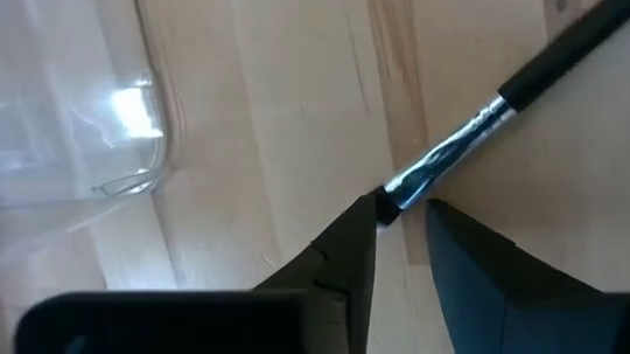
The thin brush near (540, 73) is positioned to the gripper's right.
